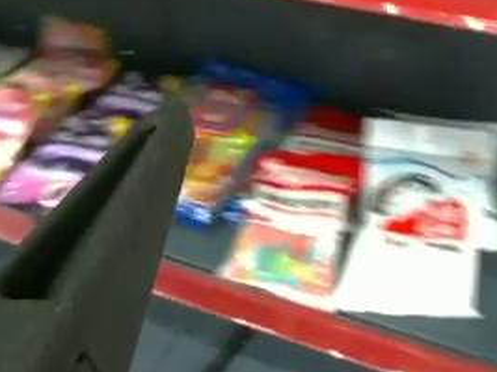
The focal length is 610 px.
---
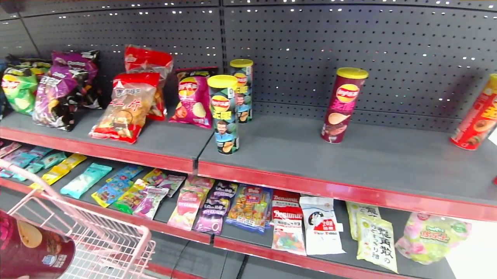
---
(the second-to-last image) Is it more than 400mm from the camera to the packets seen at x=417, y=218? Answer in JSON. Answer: {"value": true}
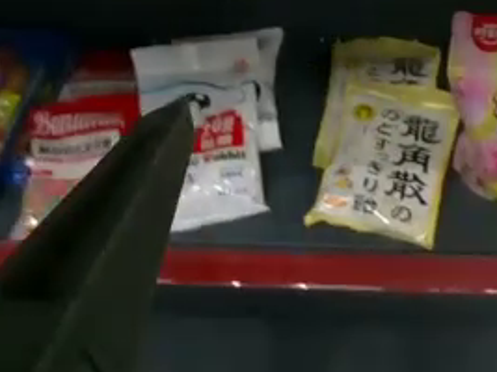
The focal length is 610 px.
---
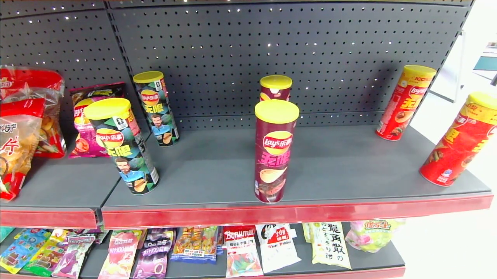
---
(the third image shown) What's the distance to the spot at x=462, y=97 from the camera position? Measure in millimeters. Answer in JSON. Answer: {"value_mm": 544}
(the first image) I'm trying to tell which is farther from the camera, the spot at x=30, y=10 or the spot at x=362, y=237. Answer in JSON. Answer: {"value": "spot at x=30, y=10"}
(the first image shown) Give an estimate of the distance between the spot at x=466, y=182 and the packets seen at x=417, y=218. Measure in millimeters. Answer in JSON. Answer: {"value_mm": 68}
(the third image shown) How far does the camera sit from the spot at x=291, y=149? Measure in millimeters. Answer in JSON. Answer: {"value_mm": 696}
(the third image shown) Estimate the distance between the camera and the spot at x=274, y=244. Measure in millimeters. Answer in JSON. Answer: {"value_mm": 637}
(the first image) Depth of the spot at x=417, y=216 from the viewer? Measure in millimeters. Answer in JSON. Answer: {"value_mm": 625}
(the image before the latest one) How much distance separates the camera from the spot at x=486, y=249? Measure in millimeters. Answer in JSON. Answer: {"value_mm": 587}
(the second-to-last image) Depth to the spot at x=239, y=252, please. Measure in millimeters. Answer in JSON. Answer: {"value_mm": 646}
